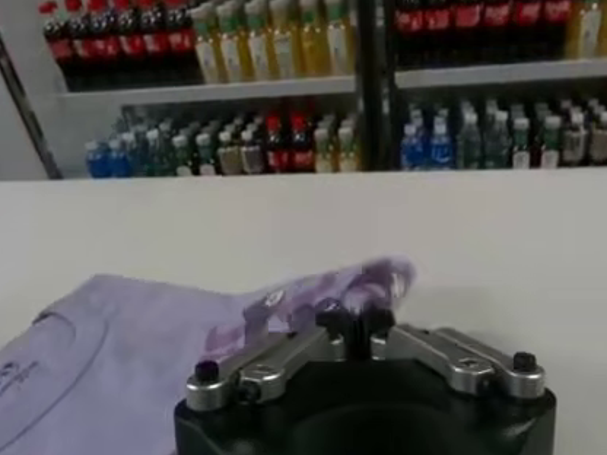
Which object lies further away from the lens, the spot at (x=327, y=155) or the shirt @ (x=85, y=379)? Reply in plain English.

The spot at (x=327, y=155) is further.

Tell me how far into the scene the spot at (x=69, y=273) sits, measured from the camera. Reply in plain English.

18.1 inches, roughly.

From the camera's viewpoint, is the spot at (x=153, y=311) closer in than the spot at (x=238, y=210)?

yep

Guess how far the spot at (x=498, y=32) is from the lens. Reply in plain English.

46.1 inches.

how far away is the spot at (x=572, y=293) from the camera in this shot
Reply in plain English.

The camera is 12.7 inches from the spot at (x=572, y=293).

